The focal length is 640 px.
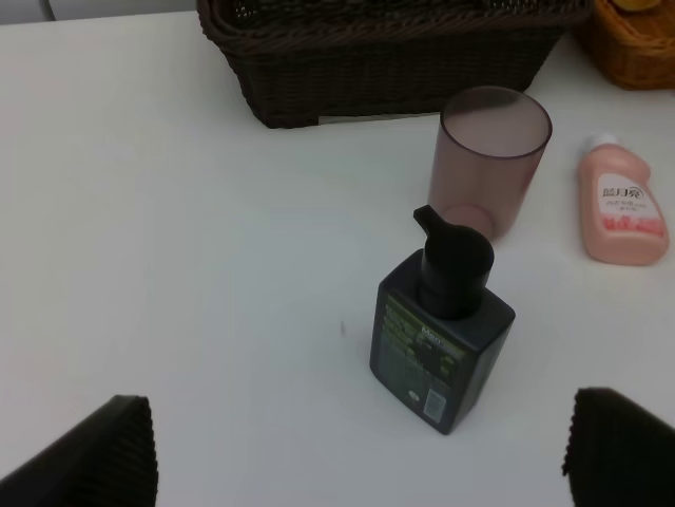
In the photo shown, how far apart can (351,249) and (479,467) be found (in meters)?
0.18

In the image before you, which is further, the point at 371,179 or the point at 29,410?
the point at 371,179

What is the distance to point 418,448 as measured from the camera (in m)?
0.39

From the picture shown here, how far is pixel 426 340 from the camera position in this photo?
0.33 meters

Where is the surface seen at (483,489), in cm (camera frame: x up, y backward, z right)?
(-14.1, -37.9, 8.6)

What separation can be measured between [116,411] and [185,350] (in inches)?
13.47

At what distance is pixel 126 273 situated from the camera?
470 millimetres

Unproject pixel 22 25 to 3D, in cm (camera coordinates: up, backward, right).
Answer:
(22.7, -65.9, -31.9)

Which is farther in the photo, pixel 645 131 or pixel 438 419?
pixel 645 131

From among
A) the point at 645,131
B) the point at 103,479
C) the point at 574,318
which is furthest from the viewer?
the point at 645,131

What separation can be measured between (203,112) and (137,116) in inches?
2.26

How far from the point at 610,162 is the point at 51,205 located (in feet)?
1.43

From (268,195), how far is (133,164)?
0.12 meters

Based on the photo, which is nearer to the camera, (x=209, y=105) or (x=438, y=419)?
(x=438, y=419)

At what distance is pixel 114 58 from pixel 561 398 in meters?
0.50

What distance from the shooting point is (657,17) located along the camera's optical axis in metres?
0.65

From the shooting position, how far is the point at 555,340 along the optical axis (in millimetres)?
444

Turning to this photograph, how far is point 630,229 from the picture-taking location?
0.46 metres

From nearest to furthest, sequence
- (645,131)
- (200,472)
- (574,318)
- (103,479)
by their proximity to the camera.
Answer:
1. (103,479)
2. (200,472)
3. (574,318)
4. (645,131)

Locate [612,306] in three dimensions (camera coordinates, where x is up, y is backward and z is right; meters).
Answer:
(-0.042, -0.463, 0.198)

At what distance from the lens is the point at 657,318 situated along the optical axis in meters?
0.46

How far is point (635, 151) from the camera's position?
56.4cm

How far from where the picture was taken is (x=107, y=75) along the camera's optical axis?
0.61 m
